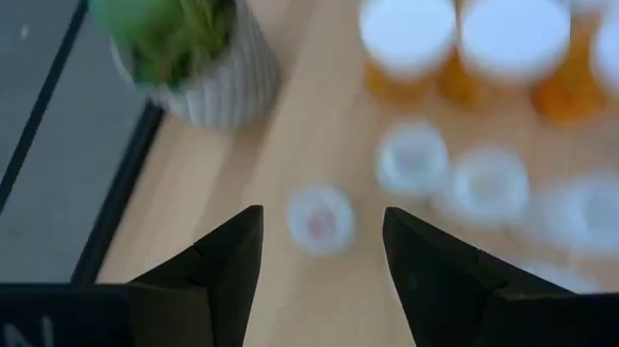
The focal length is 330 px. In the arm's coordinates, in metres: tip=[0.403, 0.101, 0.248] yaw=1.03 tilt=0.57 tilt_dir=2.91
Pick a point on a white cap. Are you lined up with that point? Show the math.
White cap: at (407, 18)
Where the gripper would land: (337, 226)
Offset right in the picture ≈ 0.038 m
Offset up in the picture ≈ 0.098 m
Picture right, in the arm's axes = (cos(yaw), sin(yaw)) = (cos(1.03), sin(1.03)) = (0.515, 0.857)
Picture up, in the arm's axes = (-sin(yaw), cos(yaw)) = (-0.857, 0.515)
Move = offset right × picture right + offset up × picture up = 0.038 × (0.515, 0.857) + 0.098 × (-0.857, 0.515) = (-0.064, 0.083) m
Goal = tip + move = (0.403, 0.101) + (-0.064, 0.083) = (0.339, 0.184) m
Length of the move = √((-0.064)² + 0.083²) = 0.105 m
Lined up (within 0.02 m)? 0.105 ≥ 0.02, so no
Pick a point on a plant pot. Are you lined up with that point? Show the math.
Plant pot: at (225, 96)
Where the gripper would land: (337, 226)
Offset right in the picture ≈ -0.107 m
Offset up in the picture ≈ 0.122 m
Picture right, in the arm's axes = (cos(yaw), sin(yaw)) = (cos(1.03), sin(1.03)) = (0.515, 0.857)
Picture up, in the arm's axes = (-sin(yaw), cos(yaw)) = (-0.857, 0.515)
Move = offset right × picture right + offset up × picture up = -0.107 × (0.515, 0.857) + 0.122 × (-0.857, 0.515) = (-0.160, -0.029) m
Goal = tip + move = (0.403, 0.101) + (-0.160, -0.029) = (0.243, 0.072) m
Length of the move = √((-0.160)² + (-0.029)²) = 0.163 m
Lined up (within 0.02 m)? 0.163 ≥ 0.02, so no
